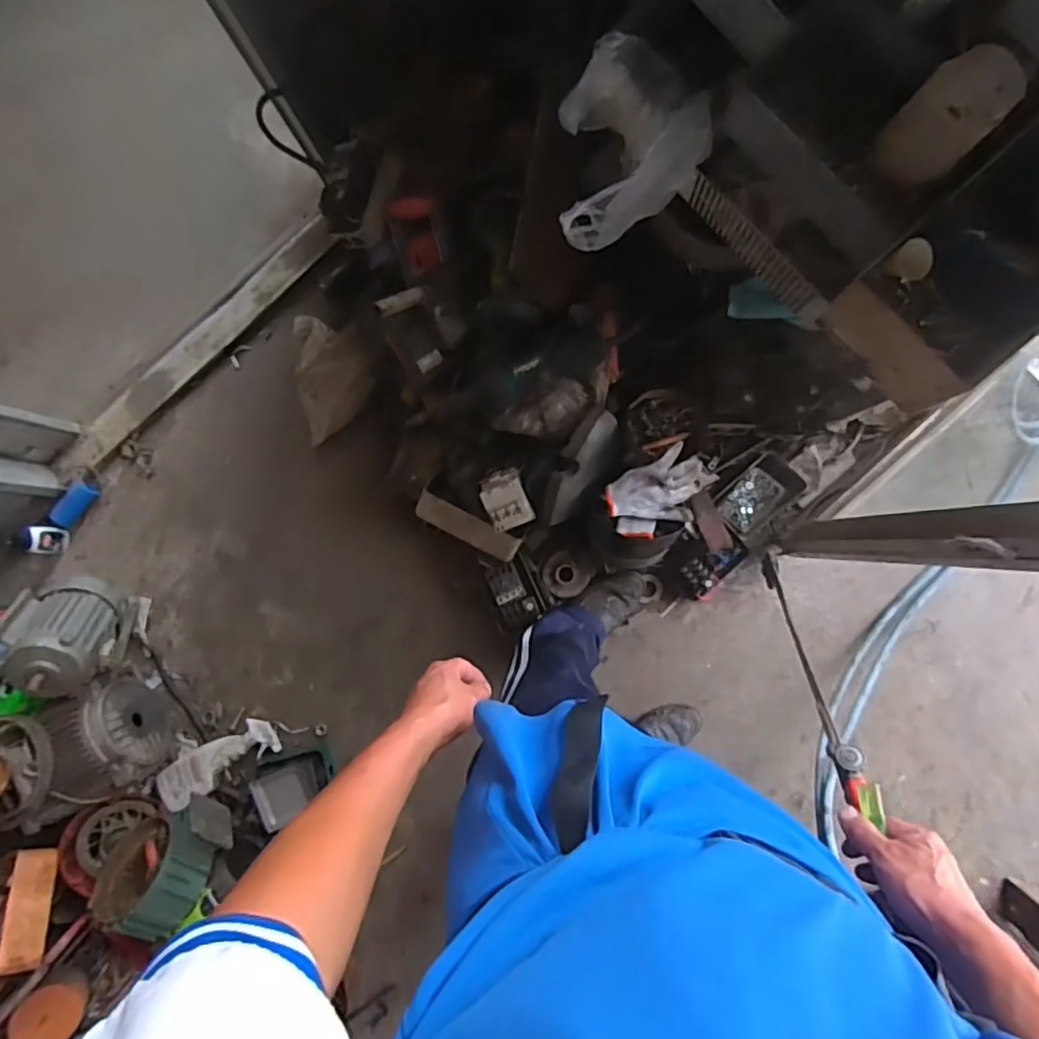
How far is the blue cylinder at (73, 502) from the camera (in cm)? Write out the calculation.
Edges: (90, 483), (56, 527)
Real size ≈ 12.6 cm
Size in the image = √((90 - 56)² + (527 - 483)²) = 56 px
Focal length ≈ 610 px
Depth = focal length × real size / size in the image = 610 × 12.6 / 56 = 137.2 cm
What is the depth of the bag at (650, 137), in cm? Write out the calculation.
Edges: (613, 31), (613, 244)
Real size ≈ 26.5 cm
Size in the image = 244 - 31 = 213 px
Depth = focal length × real size / size in the image = 610 × 26.5 / 213 = 75.9 cm
